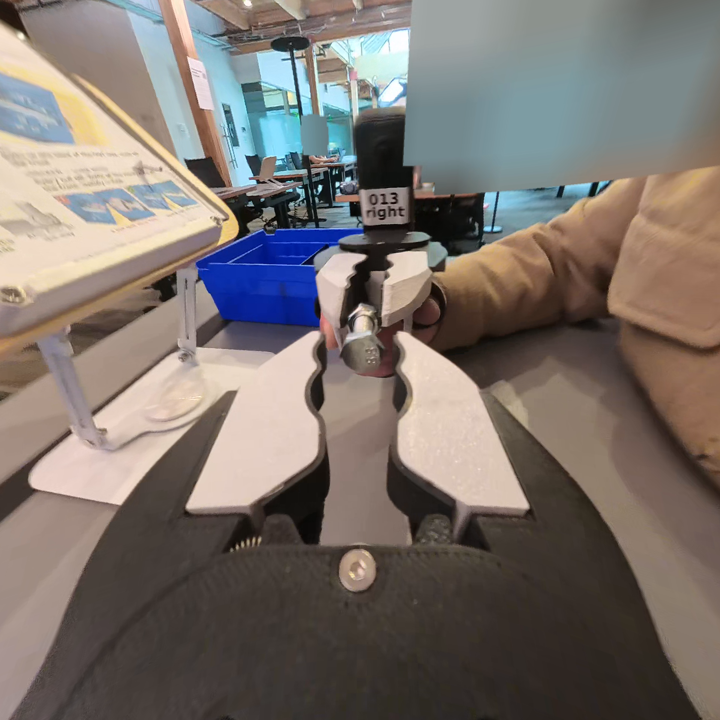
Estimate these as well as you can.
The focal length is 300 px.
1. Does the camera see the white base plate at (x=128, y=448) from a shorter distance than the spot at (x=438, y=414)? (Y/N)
N.
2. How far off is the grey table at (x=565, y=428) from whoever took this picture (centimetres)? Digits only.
28.3
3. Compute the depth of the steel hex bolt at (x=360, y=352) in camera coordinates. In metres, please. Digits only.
0.125
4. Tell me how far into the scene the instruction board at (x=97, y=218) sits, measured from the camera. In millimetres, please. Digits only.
240
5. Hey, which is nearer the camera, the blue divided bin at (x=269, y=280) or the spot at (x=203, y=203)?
spot at (x=203, y=203)
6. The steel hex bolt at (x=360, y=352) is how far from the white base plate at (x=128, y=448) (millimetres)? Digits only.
299
